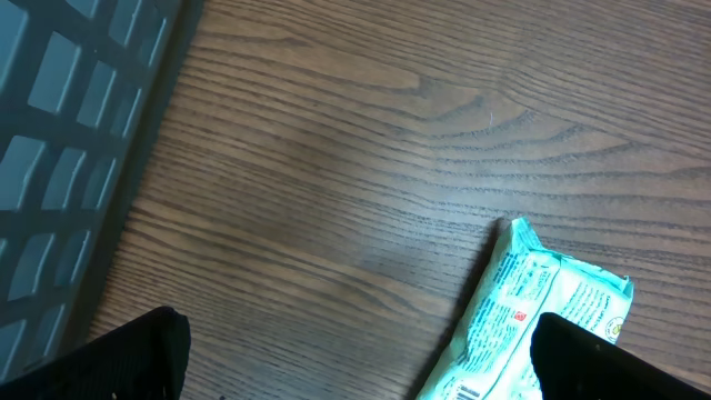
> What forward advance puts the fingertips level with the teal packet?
approximately 7.4 centimeters
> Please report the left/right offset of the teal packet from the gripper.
right 9.2 centimeters
